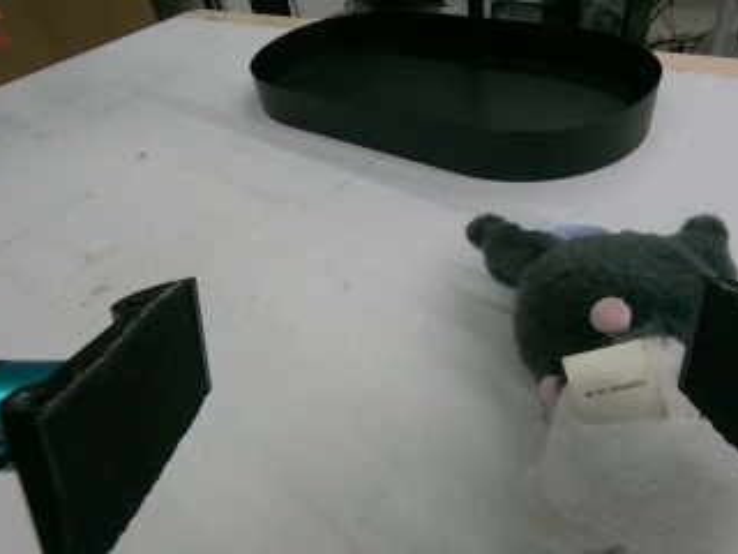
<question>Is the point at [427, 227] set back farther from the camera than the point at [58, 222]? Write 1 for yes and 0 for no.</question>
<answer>0</answer>
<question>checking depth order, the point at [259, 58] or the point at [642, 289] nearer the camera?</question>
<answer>point at [642, 289]</answer>
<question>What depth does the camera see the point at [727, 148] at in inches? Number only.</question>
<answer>10.4</answer>
